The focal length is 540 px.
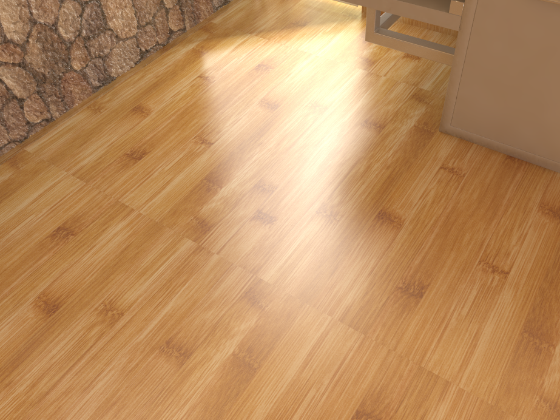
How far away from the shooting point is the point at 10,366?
3.56 feet

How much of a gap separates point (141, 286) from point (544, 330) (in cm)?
84

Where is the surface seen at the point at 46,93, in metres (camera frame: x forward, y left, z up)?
(1.53, 0.66, 0.33)

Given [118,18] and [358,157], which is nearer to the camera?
[358,157]

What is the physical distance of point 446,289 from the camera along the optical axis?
1145mm

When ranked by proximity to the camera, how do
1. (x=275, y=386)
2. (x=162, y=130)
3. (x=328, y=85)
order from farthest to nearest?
(x=328, y=85) > (x=162, y=130) > (x=275, y=386)

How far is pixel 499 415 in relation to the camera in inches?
37.8

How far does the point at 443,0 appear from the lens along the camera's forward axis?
51.2 inches

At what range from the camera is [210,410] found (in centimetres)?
100

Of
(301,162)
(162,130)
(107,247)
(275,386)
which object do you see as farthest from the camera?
(162,130)

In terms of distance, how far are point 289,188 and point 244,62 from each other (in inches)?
24.1

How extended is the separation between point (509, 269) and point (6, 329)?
1.08 metres

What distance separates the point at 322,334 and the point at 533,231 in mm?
558

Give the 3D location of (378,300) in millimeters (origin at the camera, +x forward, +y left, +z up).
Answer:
(1135, -209, -191)

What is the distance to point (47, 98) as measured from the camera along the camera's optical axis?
1.54m

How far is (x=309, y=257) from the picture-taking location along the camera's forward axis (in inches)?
48.2

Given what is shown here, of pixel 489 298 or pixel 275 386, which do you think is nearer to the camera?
pixel 275 386

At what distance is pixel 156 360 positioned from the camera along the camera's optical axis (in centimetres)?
107

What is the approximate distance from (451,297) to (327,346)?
0.29 meters

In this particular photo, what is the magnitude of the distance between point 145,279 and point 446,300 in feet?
2.15

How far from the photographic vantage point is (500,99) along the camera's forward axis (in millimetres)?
1321

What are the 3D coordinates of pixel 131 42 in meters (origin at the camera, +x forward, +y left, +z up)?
(1.71, 0.47, 0.53)

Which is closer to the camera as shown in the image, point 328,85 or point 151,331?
point 151,331
